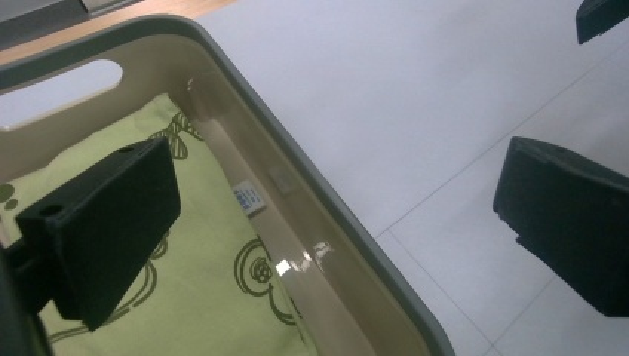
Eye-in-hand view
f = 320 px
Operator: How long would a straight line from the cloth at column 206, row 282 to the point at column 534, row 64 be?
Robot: 35.5 cm
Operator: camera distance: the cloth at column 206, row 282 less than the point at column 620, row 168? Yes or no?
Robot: yes
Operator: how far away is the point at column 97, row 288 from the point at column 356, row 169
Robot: 20.7 cm
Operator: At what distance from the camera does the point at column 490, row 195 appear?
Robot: 24.3 cm
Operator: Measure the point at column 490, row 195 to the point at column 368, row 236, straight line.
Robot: 15.8 cm
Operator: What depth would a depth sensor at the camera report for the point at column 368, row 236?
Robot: 13.2 cm
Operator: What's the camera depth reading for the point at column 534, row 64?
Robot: 31.7 cm
